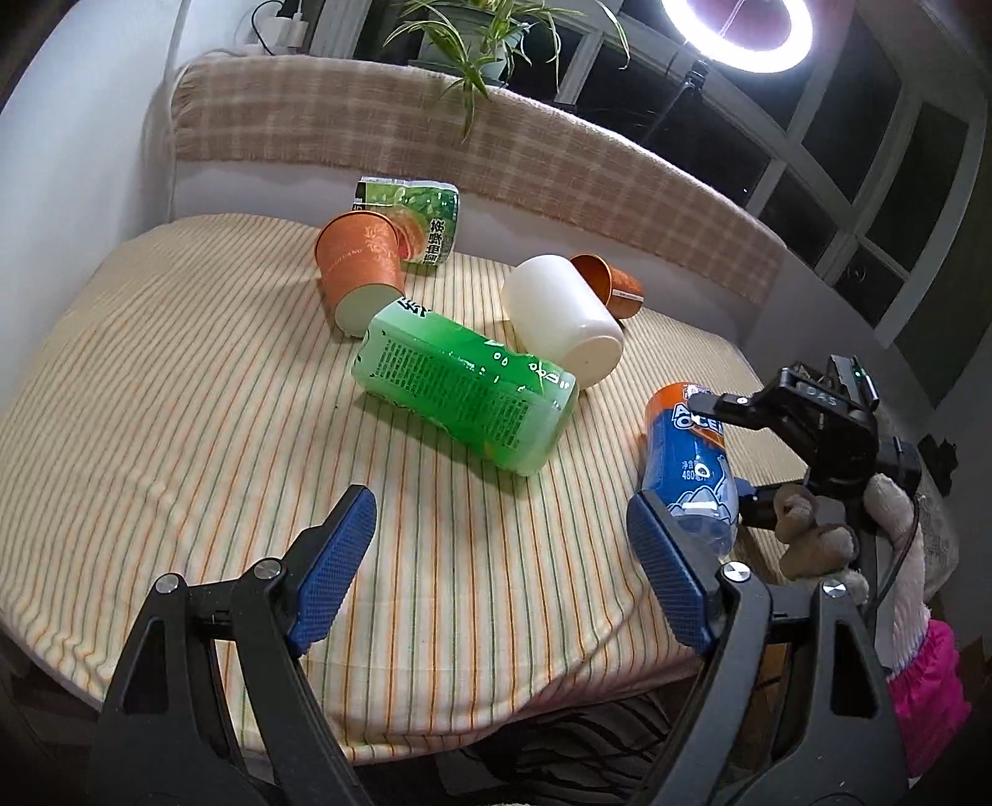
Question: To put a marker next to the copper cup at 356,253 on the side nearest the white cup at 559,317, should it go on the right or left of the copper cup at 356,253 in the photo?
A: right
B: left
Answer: A

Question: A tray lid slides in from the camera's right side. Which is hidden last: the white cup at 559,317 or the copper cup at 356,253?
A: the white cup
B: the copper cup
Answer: B

